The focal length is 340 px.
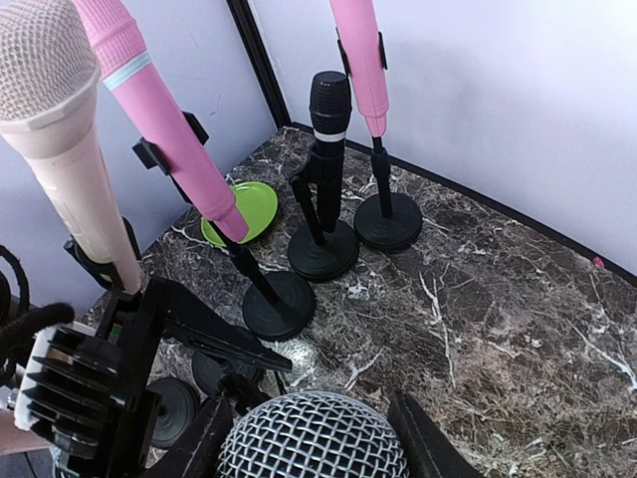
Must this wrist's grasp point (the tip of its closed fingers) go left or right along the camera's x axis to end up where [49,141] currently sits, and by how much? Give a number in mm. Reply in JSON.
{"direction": "left", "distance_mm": 94}

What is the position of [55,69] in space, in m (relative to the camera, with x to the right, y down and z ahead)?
(-0.081, -0.054, 0.078)

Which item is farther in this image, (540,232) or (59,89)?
(540,232)

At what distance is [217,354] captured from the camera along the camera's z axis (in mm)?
200

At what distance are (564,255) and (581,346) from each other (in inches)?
5.58

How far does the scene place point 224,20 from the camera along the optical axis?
0.584 meters

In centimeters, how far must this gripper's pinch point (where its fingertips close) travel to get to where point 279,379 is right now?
36.1

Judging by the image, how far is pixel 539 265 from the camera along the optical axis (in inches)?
16.53

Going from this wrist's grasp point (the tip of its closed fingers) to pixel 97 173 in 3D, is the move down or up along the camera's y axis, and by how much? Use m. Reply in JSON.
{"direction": "up", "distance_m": 0.083}

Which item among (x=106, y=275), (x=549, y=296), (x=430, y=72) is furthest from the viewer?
(x=430, y=72)

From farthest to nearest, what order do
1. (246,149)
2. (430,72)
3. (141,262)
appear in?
(246,149) > (141,262) > (430,72)

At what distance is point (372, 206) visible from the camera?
538 millimetres

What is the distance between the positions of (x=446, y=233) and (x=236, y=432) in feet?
1.581

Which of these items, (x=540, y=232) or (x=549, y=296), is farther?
(x=540, y=232)

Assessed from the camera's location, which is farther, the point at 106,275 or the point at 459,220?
the point at 459,220

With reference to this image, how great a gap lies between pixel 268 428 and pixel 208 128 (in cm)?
70.9

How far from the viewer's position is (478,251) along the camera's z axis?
0.463 m

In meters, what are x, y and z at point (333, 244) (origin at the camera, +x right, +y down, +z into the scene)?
(0.037, 0.007, 0.514)

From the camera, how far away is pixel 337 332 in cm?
44.8

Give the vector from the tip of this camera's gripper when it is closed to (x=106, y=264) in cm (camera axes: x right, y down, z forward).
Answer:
(-13.1, -3.6, 10.1)

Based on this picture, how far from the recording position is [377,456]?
65mm

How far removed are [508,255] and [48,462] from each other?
0.852 m

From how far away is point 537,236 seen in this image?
1.461 feet

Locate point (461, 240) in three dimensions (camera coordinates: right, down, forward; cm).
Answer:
(22.9, 0.1, 48.0)

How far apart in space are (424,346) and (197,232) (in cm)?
45.2

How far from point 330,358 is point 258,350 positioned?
0.277 meters

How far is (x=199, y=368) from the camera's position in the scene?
44.6 cm
